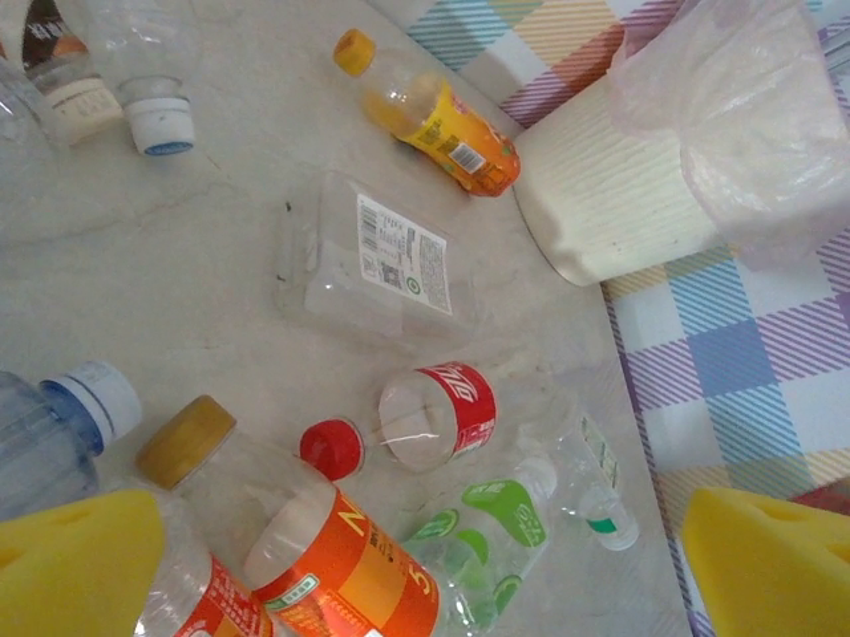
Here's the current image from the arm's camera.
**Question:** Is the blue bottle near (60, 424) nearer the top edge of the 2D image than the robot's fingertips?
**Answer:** yes

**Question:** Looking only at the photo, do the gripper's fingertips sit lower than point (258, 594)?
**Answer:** no

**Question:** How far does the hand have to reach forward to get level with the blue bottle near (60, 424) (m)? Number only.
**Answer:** 0.070

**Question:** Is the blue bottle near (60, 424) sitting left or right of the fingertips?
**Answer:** left

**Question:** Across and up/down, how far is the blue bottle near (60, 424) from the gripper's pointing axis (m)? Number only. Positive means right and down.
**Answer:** (-0.118, 0.033)

